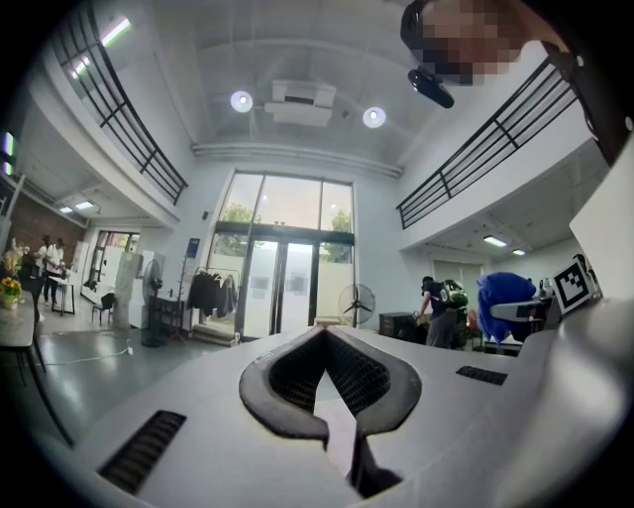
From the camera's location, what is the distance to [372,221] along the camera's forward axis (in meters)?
3.87

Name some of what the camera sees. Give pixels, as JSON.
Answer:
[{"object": "blue cloth", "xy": [503, 299]}]

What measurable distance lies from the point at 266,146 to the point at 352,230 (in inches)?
126.21

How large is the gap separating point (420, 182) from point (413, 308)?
10.575 feet

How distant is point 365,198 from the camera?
13.248 ft

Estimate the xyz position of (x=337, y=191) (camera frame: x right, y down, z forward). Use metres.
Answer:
(0.422, -1.811, 4.286)

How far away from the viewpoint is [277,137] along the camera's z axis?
3863mm

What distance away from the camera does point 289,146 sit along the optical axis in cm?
343.5

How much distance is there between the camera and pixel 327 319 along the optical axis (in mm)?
2979

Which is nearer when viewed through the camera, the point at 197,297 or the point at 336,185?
the point at 197,297

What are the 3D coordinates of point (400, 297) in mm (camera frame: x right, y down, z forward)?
(1914, 1102, 3394)

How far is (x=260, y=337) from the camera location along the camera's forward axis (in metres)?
2.88

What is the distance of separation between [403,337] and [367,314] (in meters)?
0.86

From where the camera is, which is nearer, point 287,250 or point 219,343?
point 219,343

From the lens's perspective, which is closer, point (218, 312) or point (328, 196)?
point (218, 312)

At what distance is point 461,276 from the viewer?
4017 mm

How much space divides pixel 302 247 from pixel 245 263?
1.40 meters

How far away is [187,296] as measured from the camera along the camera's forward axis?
2.31 m
